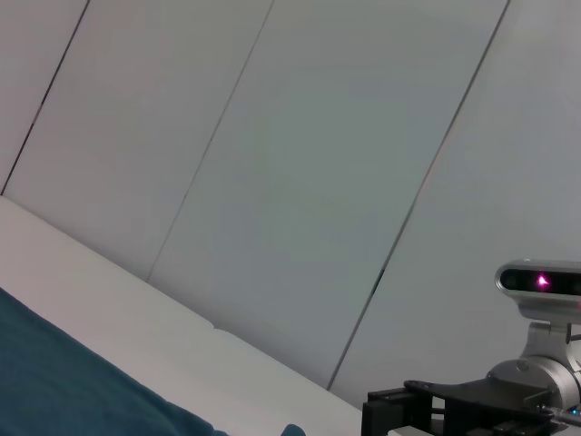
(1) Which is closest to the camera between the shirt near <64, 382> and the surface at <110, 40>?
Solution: shirt near <64, 382>
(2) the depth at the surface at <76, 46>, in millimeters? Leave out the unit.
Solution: 1094
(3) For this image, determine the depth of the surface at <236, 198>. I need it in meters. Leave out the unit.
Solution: 0.947
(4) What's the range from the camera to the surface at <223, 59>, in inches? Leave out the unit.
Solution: 38.5
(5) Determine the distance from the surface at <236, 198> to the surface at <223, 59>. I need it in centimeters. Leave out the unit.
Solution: 24.9
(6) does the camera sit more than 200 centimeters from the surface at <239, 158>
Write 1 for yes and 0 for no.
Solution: 0
